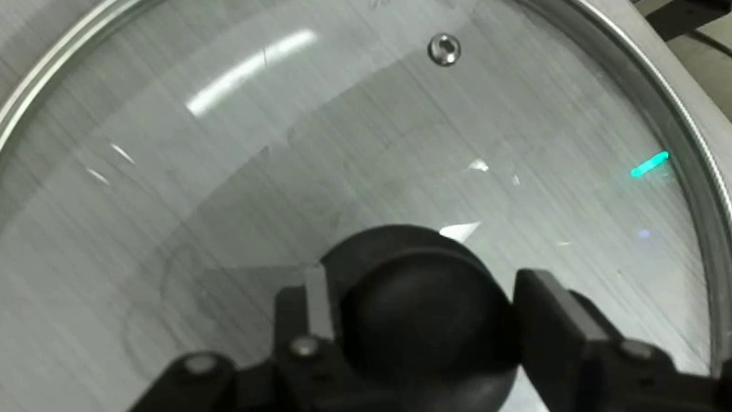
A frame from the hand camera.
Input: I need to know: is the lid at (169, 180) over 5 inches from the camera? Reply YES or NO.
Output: YES
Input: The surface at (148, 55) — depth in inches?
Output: ~8.4 inches
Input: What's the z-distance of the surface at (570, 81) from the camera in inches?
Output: ~9.6 inches
